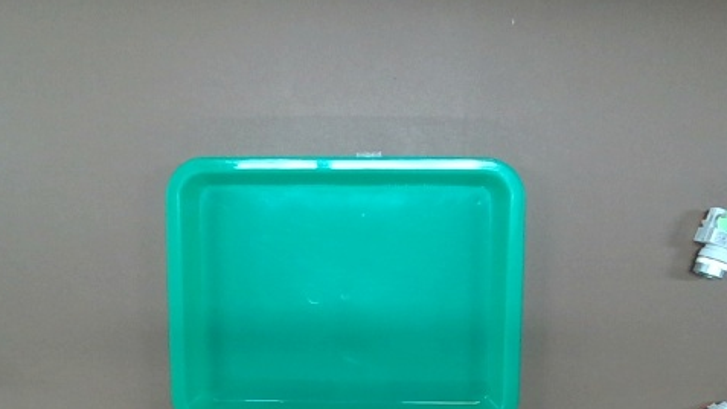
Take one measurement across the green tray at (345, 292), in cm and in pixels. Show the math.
Physical span ≈ 33.2 cm
Opposite edges: (169, 296), (522, 296)
Apparent span = 522 - 169 = 353 px
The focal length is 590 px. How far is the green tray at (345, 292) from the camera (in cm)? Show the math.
Depth = focal length · physical span / apparent span = 590 · 33.2 / 353 = 55.5 cm
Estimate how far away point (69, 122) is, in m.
0.572
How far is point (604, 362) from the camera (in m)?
0.590
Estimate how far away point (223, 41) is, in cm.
55.8
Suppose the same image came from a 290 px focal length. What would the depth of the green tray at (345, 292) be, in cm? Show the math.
Depth = focal length · physical span / apparent span = 290 · 33.2 / 353 = 27.3 cm
